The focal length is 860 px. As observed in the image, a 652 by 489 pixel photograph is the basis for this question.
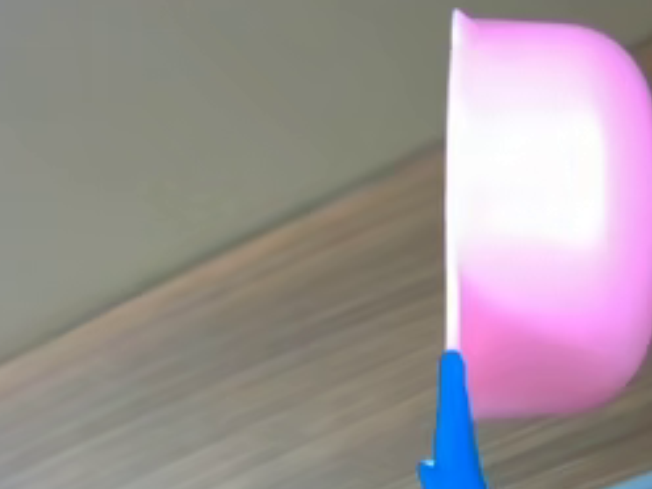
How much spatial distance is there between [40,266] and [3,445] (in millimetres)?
124

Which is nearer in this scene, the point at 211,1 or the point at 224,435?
the point at 211,1

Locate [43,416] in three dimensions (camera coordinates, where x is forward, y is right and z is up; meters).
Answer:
(0.599, -0.185, -0.116)

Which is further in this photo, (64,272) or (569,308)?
(64,272)

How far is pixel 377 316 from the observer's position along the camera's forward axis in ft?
1.686

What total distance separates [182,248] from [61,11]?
185 millimetres

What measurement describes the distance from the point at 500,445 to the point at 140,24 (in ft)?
0.947

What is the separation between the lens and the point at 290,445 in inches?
19.38

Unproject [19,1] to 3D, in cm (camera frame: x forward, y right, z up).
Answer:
(45.6, -14.6, 11.7)

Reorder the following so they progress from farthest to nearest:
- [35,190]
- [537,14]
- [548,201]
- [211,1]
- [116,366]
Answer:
[116,366], [35,190], [537,14], [211,1], [548,201]

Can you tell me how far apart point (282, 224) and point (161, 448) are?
16.6 cm

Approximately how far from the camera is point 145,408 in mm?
560

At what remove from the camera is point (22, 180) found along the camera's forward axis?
1.759ft

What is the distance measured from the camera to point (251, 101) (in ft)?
1.711

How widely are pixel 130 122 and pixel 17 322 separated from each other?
7.48 inches

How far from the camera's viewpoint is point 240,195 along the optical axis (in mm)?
576

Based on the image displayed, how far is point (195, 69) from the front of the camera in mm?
501

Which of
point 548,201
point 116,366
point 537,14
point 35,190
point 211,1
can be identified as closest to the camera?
point 548,201

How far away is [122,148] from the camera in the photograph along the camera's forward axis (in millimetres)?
532

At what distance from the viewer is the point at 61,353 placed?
0.626m

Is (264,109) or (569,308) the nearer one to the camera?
(569,308)

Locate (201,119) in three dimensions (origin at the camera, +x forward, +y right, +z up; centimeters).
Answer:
(52.5, -7.0, 7.2)

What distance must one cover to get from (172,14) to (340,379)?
0.218 meters
